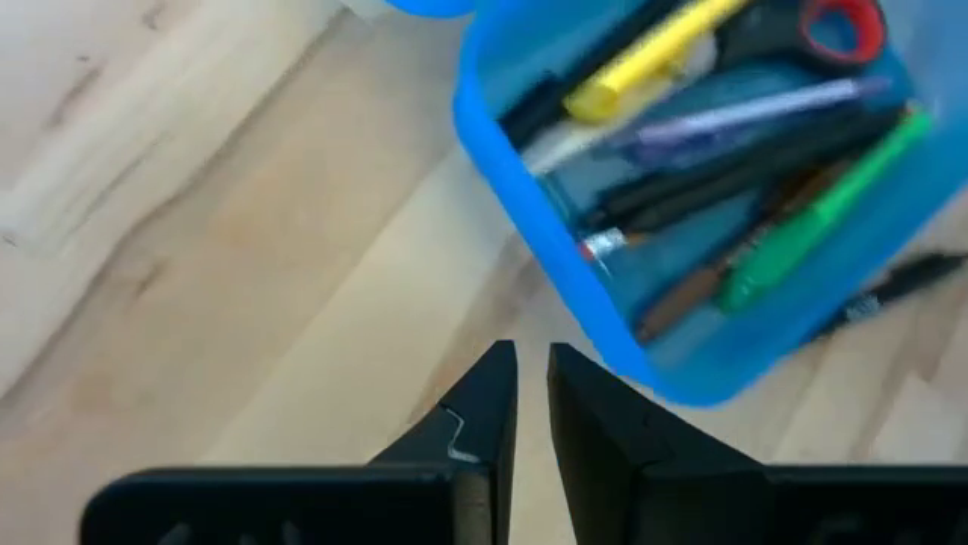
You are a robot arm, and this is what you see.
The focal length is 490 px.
### Give the end-effector-frame move to the box seen at (522,182), all three parts.
Left: 1 mm; up: 34 mm; forward: 40 mm.

